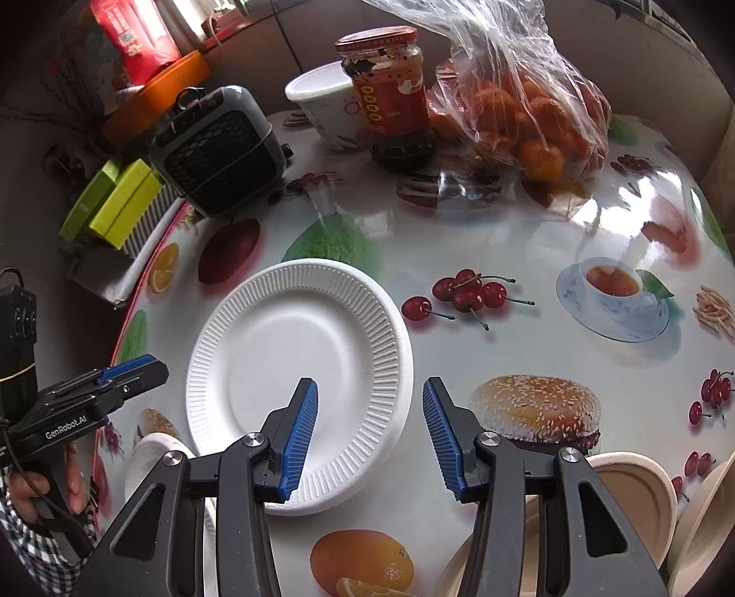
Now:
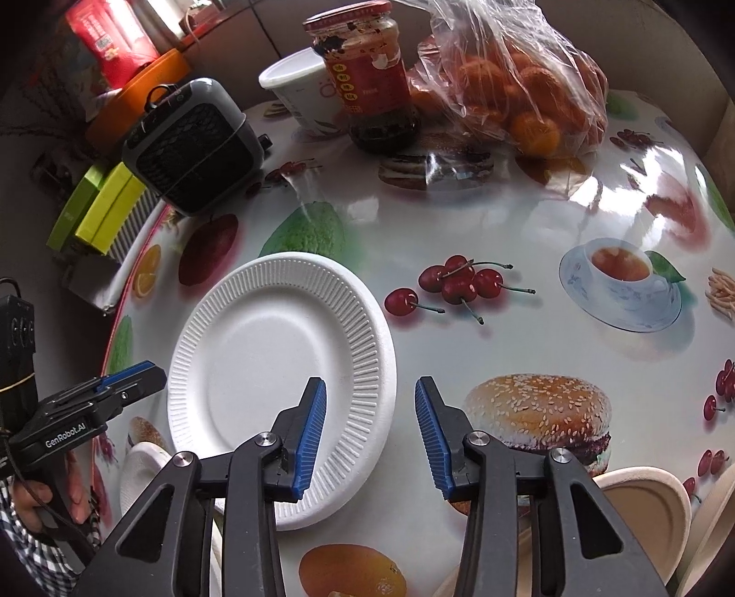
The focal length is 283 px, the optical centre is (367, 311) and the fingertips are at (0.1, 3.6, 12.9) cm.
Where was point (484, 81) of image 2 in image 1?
[497, 109]
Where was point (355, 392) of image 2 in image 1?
[375, 386]
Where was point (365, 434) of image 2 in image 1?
[384, 422]
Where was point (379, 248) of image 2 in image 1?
[395, 259]
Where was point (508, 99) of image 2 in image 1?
[518, 127]
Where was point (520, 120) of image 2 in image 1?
[527, 147]
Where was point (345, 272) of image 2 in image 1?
[367, 279]
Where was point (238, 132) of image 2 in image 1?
[264, 141]
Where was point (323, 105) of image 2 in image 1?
[346, 121]
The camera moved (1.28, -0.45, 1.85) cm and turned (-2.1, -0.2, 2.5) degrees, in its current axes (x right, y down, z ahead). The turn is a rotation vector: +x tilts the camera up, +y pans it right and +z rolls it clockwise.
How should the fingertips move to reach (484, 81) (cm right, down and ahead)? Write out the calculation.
Match in image 1: (497, 109)
Lens distortion: too large to triangulate
Estimated depth ≈ 14.8 cm
Right of the camera ≈ 9.0 cm
Down from the camera ≈ -17.6 cm
Offset = (right, down, depth) - fingertips = (9.0, -17.6, 14.8) - (0.1, 3.6, 12.9) = (8.9, -21.2, 1.9) cm
If I closed now, would that point be between the fingertips? no
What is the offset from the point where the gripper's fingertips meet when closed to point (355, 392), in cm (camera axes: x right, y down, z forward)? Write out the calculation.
Match in image 1: (375, 386)
Lens distortion: too large to triangulate
Estimated depth ≈ 13.8 cm
Right of the camera = (x - centre x) * depth / focal length = (355 - 367) * 13.8 / 283 = -0.6 cm
Down from the camera = (y - centre y) * depth / focal length = (392 - 311) * 13.8 / 283 = 3.9 cm
Offset = (right, down, depth) - fingertips = (-0.6, 3.9, 13.8) - (0.1, 3.6, 12.9) = (-0.7, 0.3, 0.9) cm
If I closed now, would that point be between the fingertips? maybe
